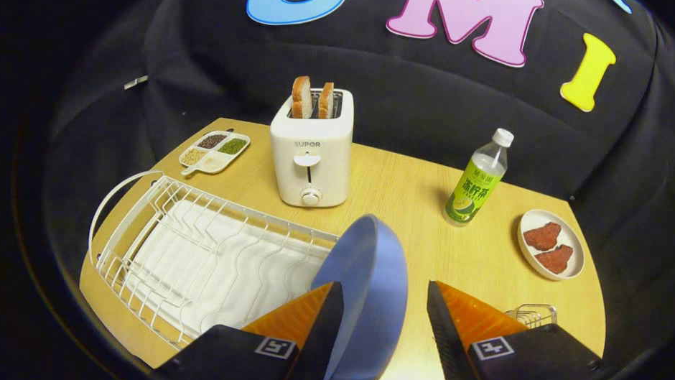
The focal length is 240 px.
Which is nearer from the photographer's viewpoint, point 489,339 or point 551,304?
point 489,339

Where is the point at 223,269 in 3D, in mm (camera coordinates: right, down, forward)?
(-169, 125, 289)

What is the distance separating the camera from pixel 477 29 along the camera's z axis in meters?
0.327

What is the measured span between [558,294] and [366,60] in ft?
2.271

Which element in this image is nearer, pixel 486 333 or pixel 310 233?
pixel 486 333

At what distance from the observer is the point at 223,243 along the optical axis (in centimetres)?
32.1

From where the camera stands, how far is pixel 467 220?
1.191 ft

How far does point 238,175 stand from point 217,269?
0.228 m

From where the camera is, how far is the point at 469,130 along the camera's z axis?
518 millimetres

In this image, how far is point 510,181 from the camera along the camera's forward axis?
1.953ft

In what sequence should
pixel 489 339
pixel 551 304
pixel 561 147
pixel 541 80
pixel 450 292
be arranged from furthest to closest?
pixel 561 147, pixel 541 80, pixel 551 304, pixel 450 292, pixel 489 339

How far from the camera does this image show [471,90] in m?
0.441

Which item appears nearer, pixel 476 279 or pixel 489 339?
pixel 489 339

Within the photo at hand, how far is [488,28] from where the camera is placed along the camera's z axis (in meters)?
0.314

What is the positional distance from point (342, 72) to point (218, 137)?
1.155 ft

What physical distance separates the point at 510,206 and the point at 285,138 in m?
0.481

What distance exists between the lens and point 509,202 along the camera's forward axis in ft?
1.402

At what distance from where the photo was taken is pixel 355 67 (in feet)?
1.572

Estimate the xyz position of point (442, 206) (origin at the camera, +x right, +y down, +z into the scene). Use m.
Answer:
(0.202, 0.037, 0.421)

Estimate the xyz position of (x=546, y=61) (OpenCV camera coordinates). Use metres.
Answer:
(0.476, -0.377, 0.309)

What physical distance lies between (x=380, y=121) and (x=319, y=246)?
1.309 feet

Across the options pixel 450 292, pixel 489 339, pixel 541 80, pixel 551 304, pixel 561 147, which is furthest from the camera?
pixel 561 147

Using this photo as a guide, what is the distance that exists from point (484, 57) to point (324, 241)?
1.799 feet
